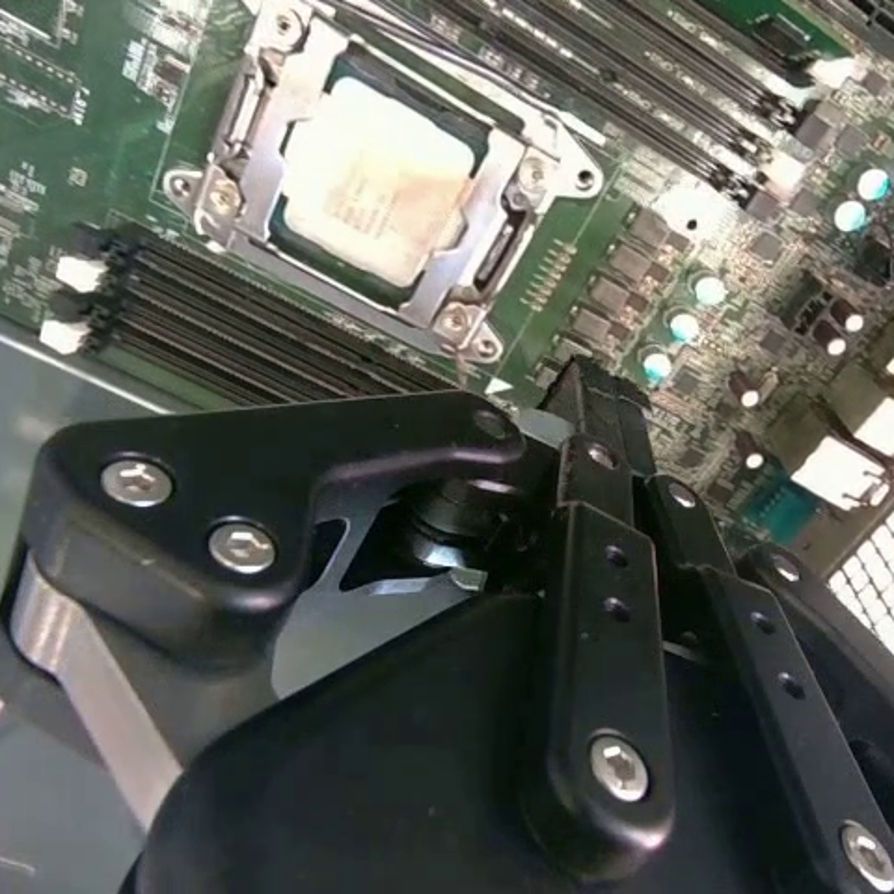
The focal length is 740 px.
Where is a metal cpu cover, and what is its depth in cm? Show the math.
Location: (449, 237)
Endpoints: (233, 90), (521, 255)
Apparent span = sqrt((521 - 233)^2 + (255 - 90)^2) = 332 px
Real span: about 8.2 cm
Depth = focal length * real span / apparent span = 740 * 8.2 / 332 = 18.3 cm
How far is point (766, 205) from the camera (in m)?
0.183
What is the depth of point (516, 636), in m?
0.081
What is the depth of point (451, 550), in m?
0.108
